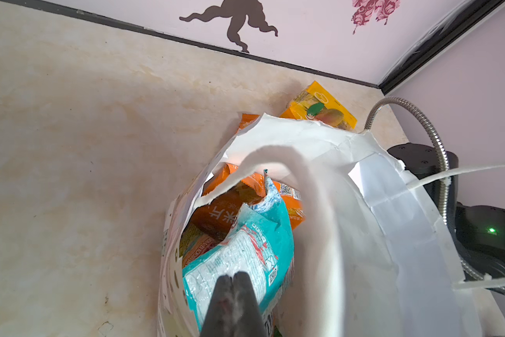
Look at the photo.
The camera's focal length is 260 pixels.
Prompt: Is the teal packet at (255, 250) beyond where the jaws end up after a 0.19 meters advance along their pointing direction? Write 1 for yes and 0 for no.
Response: 0

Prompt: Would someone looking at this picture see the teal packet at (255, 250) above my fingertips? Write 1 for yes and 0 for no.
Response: 1

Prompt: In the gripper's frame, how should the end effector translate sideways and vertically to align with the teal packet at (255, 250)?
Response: right: 0.021 meters and down: 0.069 meters

